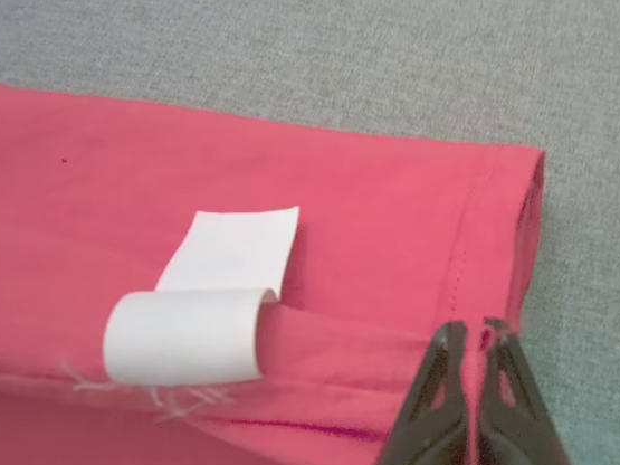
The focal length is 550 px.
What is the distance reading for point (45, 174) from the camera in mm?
188

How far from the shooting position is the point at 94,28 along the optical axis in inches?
9.51

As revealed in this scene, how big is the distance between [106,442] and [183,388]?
42 mm

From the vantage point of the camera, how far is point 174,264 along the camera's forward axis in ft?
0.477

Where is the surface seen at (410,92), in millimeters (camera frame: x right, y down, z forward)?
(34, -48, 193)

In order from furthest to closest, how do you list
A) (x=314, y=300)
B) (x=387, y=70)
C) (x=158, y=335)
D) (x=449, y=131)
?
(x=387, y=70)
(x=449, y=131)
(x=314, y=300)
(x=158, y=335)

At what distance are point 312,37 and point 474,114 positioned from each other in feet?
0.228

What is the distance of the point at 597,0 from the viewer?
207 millimetres

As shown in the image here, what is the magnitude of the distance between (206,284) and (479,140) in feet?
0.318

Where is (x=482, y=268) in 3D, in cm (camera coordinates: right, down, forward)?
(3.9, 0.8, 12.3)

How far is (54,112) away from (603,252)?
17.5 cm

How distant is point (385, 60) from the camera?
0.204 metres

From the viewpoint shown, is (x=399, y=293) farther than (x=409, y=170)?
No

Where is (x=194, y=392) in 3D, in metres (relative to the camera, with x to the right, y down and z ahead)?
(-0.022, 0.032, 0.116)

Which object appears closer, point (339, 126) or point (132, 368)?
point (132, 368)

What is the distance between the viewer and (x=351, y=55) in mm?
208

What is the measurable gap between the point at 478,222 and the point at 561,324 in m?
0.040

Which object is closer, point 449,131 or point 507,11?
point 449,131

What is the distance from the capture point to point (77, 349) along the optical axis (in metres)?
0.124

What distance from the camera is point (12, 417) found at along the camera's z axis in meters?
0.154

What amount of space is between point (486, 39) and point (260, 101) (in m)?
0.084

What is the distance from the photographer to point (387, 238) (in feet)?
0.480

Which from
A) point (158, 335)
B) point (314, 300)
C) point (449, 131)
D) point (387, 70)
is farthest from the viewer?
point (387, 70)
